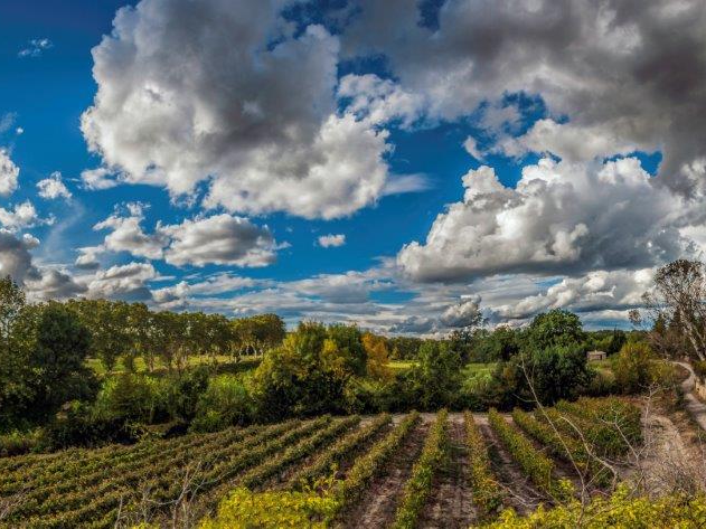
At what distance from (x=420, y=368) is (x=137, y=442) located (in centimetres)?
2029

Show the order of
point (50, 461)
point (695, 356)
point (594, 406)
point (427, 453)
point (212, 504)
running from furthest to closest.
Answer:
point (695, 356) → point (594, 406) → point (50, 461) → point (427, 453) → point (212, 504)

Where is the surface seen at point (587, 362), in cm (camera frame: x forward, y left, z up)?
(4221, -2002, -842)

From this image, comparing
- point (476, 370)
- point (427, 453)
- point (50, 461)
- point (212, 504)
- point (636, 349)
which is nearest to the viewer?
point (212, 504)

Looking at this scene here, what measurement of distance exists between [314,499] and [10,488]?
18.4 meters

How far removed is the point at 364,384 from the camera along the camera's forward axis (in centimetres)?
4082

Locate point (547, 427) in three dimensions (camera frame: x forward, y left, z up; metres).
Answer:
(24.69, -9.66, -8.12)

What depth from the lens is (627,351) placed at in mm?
39346

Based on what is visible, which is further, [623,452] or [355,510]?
[623,452]

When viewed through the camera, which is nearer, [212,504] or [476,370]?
[212,504]

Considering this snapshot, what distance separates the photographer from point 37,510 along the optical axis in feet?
56.7

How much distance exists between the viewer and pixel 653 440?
649 cm

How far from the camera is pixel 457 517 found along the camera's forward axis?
51.7 ft

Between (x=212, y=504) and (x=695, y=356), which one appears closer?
(x=212, y=504)

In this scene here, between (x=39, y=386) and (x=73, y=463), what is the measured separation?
18170 mm

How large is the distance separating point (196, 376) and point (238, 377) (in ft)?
29.1

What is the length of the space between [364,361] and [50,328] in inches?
1038

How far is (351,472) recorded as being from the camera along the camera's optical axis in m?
18.2

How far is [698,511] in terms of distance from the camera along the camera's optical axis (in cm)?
525

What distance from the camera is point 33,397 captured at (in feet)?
121

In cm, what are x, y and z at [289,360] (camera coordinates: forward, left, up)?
(3826, 468, -719)

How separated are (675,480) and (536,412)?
2819 cm

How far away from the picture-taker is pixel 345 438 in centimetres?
2636
